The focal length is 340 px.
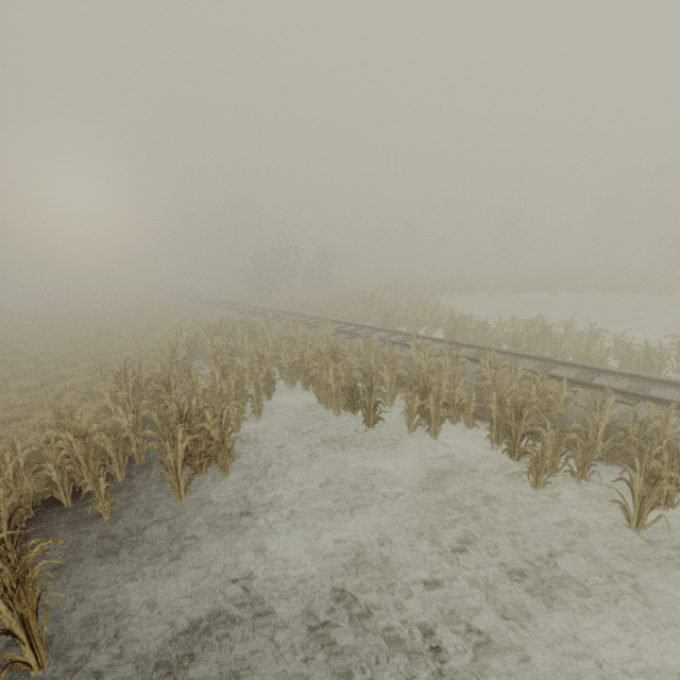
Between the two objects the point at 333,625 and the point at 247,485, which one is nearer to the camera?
the point at 333,625

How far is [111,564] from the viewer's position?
5.81 meters

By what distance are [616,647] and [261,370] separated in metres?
10.6

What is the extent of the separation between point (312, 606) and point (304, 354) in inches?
315

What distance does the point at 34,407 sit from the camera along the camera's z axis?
11.6 m

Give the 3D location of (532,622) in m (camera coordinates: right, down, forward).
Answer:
(2.67, 3.90, 4.70)

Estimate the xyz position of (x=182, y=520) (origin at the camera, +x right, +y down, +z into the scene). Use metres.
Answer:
(-3.13, 3.57, 6.75)

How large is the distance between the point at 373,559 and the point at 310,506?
68.4 inches

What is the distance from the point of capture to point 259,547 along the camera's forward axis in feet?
19.8

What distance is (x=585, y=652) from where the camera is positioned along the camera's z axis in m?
4.33

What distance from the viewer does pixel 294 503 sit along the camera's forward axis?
7.10 meters

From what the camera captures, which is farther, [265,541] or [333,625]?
[265,541]

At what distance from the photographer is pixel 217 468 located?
8359 millimetres

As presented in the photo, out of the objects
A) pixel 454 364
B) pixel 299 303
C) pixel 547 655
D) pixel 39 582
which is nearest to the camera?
pixel 547 655

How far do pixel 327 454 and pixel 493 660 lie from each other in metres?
5.17

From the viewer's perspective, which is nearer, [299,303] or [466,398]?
[466,398]

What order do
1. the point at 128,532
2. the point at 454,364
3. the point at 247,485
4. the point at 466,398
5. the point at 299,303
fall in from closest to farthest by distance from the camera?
the point at 128,532 < the point at 247,485 < the point at 466,398 < the point at 454,364 < the point at 299,303

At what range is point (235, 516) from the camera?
6.78 m

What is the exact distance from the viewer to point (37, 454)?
8.26 meters

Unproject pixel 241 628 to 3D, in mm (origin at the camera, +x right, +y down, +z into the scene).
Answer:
(-1371, 4023, 4742)
